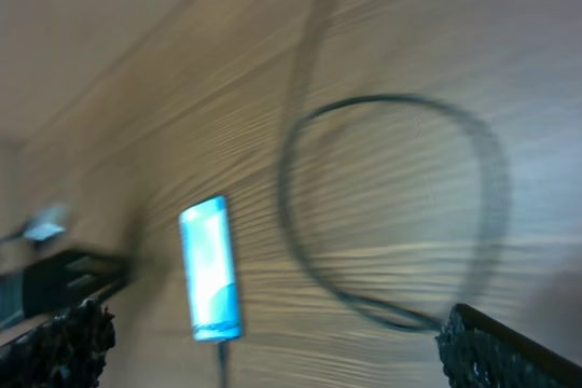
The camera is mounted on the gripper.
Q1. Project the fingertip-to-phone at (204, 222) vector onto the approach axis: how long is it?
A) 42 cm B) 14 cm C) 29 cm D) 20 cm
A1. C

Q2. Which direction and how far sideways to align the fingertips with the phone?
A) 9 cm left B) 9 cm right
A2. A

